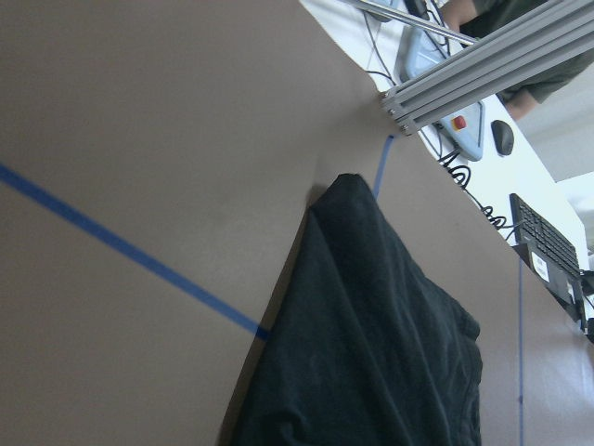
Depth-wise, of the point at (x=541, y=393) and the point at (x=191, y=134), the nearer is the point at (x=191, y=134).
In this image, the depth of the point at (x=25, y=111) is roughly 28.4 centimeters.
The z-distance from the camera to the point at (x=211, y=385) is 32.0 centimeters.
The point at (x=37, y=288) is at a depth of 26.1 centimeters.
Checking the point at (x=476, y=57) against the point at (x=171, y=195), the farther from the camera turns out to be the point at (x=476, y=57).
